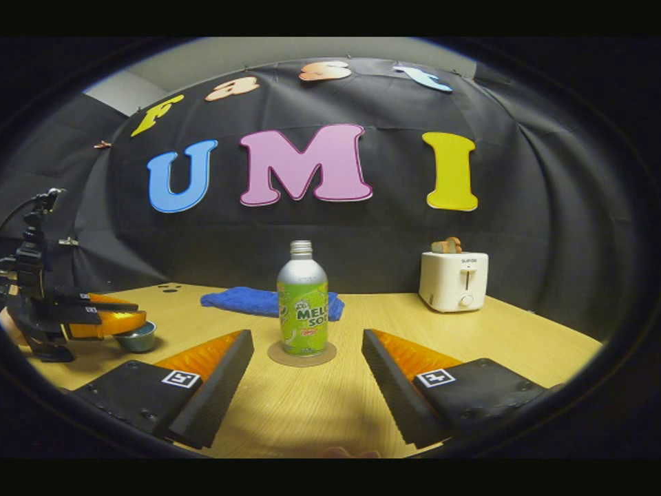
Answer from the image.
What distance is the round coaster at (302, 361) from the camera at? [mm]
approx. 264mm
What's the range from the camera to the spot at (455, 122)? [mm]
approx. 520mm
More than 1000mm between the camera and the spot at (427, 233)? True or false?
false
In the actual world, the teacup at (137, 338) is how far from the white toaster at (453, 279)? [mm]
approx. 572mm
Which sits closer to the camera, the white toaster at (453, 279) or the teacup at (137, 338), in this frame?
the teacup
Please tell me the depth of the spot at (271, 397) as seen from the camera. [mm]
approx. 178mm
Quick sanity check: the spot at (319, 377) more than 530mm out from the camera? True or false?
false
